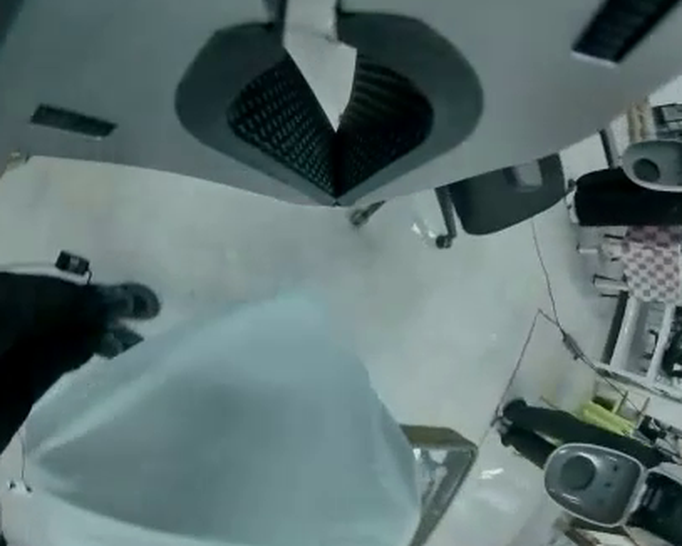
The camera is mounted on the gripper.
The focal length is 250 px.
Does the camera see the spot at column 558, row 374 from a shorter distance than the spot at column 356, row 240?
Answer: no
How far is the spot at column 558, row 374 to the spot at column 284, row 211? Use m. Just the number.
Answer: 2.305
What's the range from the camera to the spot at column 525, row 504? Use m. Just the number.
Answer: 1.653
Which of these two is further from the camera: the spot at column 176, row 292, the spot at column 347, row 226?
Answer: spot at column 347, row 226
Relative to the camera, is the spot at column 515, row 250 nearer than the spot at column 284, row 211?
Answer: no
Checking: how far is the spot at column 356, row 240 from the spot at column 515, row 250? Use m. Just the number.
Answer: 0.979
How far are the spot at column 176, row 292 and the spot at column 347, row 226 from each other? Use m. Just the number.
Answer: 0.660
